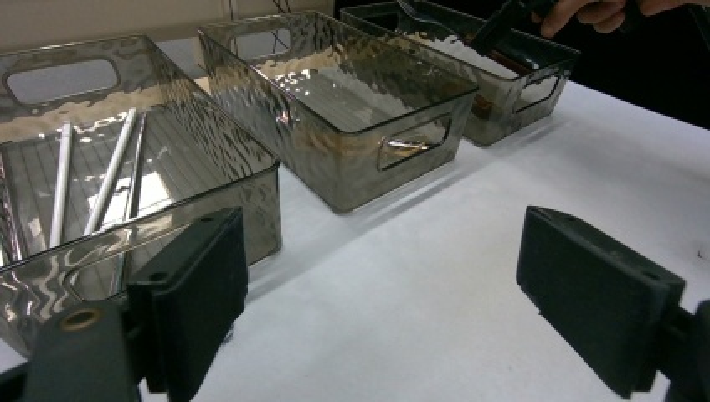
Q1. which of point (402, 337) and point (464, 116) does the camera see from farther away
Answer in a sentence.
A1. Of point (402, 337) and point (464, 116), the camera is farther from point (464, 116).

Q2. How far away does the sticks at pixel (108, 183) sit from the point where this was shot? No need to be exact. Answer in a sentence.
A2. The sticks at pixel (108, 183) is at a depth of 29 cm.

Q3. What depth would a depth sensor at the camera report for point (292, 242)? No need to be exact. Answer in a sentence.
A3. The depth of point (292, 242) is 27 cm.

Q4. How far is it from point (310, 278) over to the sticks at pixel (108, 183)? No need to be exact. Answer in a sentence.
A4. The distance of point (310, 278) from the sticks at pixel (108, 183) is about 19 cm.

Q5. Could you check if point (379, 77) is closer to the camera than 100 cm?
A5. Yes

